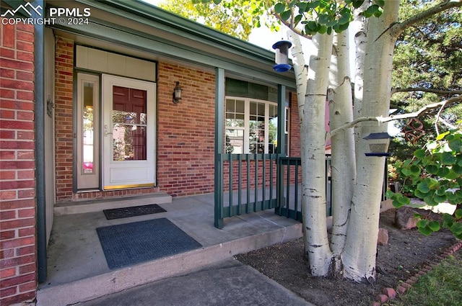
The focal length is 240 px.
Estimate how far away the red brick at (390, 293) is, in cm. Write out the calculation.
Endpoints: (383, 293), (396, 293)
Real span ≈ 11.5 cm
Span in pixels = 396 − 383 = 13 px
Depth = focal length × real span ÷ span in pixels = 240 × 11.5 ÷ 13 = 212.3 cm
